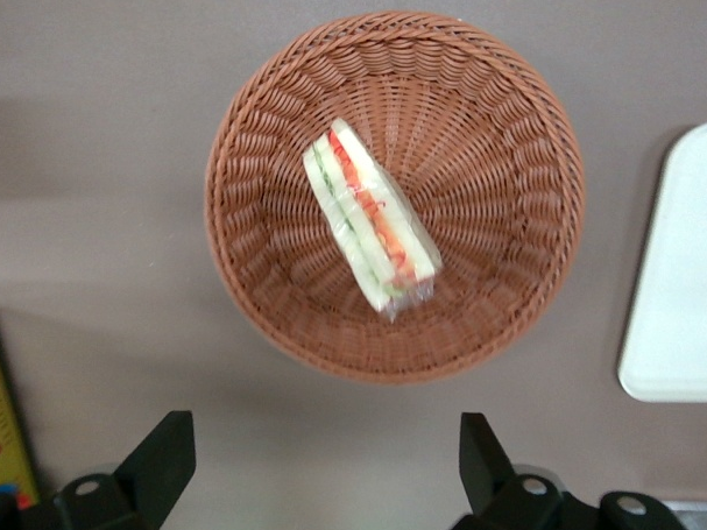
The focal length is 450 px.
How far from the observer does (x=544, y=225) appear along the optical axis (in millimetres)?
359

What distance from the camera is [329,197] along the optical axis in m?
0.334

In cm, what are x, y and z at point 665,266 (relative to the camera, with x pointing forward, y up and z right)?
(40.4, -0.1, 28.6)

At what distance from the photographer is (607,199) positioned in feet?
1.278

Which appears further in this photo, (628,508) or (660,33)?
(660,33)

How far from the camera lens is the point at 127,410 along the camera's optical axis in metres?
0.492

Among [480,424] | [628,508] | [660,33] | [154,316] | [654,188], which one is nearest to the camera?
[628,508]

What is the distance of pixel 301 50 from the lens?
312 millimetres

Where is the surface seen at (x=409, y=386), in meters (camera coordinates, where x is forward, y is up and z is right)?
(0.464, -0.126, 0.058)

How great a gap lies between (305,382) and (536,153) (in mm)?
308

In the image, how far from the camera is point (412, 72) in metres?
0.353

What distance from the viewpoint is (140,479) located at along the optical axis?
0.371 feet

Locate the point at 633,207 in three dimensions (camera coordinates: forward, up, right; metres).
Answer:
(0.391, 0.050, 0.246)

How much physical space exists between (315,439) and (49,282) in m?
0.313

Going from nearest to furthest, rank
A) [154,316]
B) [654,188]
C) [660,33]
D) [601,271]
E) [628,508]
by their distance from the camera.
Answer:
[628,508], [660,33], [654,188], [601,271], [154,316]

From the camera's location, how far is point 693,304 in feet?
1.361

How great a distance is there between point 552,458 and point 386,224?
1.182ft

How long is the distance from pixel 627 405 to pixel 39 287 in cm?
60.6

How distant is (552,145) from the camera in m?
0.324

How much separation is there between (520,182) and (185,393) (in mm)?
393

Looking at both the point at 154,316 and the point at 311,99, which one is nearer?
the point at 311,99

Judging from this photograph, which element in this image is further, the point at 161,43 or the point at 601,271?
the point at 601,271

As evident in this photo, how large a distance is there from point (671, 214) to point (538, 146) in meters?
0.154
